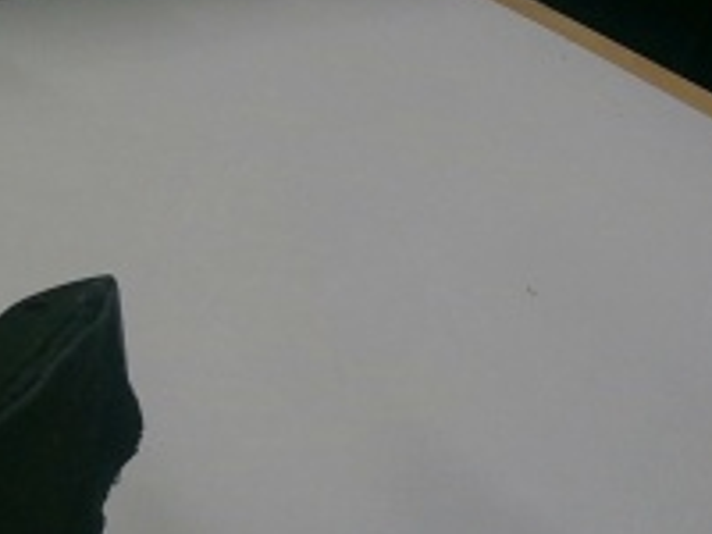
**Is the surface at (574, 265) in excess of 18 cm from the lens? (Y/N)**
Y.

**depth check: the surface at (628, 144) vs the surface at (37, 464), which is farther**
The surface at (628, 144) sits farther back.

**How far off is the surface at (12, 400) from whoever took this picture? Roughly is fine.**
The camera is 7 cm from the surface at (12, 400).

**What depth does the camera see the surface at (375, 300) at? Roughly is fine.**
I'd estimate 24 cm.

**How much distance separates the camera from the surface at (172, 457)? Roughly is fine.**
It's 18 cm away.

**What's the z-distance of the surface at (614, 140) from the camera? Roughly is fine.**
The surface at (614, 140) sits about 38 cm away.

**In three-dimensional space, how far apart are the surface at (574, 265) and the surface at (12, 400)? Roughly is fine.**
About 24 cm.

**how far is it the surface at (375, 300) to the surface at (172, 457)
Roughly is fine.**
Just about 8 cm.

